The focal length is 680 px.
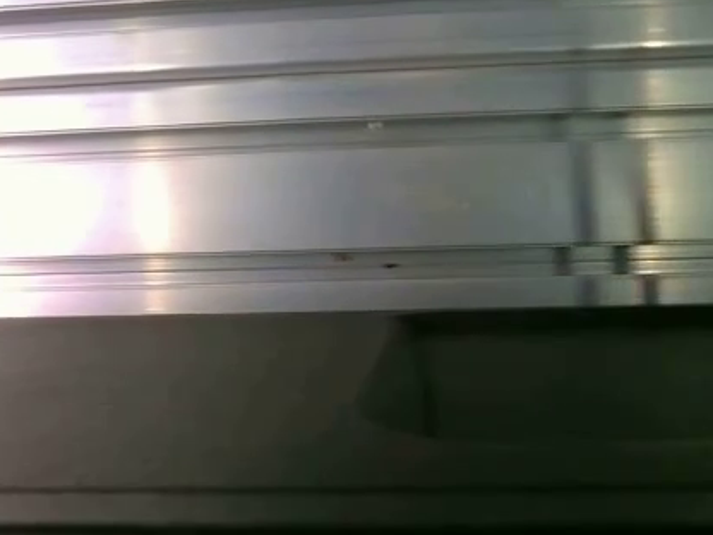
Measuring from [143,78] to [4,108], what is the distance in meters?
0.047

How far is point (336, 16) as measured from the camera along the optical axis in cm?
20.3

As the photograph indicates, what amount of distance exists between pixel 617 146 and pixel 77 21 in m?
0.171

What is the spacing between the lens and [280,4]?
0.670 feet

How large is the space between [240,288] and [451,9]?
0.360ft

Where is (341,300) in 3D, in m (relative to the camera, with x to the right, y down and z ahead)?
(-0.005, 0.011, 0.226)

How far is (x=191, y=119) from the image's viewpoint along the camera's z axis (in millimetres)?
212

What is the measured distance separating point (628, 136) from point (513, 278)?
5.6 centimetres

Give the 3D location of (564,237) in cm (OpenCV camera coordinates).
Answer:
(6.6, -1.0, 21.6)

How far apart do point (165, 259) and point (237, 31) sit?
0.076 metres

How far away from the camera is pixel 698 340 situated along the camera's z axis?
207 millimetres

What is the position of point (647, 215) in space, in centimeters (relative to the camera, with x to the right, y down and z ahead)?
(9.1, -1.6, 21.2)

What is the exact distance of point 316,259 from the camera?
223 millimetres

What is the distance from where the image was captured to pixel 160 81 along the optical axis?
212 millimetres

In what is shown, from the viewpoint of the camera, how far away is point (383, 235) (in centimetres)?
21.9

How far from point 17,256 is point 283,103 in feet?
0.343

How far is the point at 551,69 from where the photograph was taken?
205mm

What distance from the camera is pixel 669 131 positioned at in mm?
208
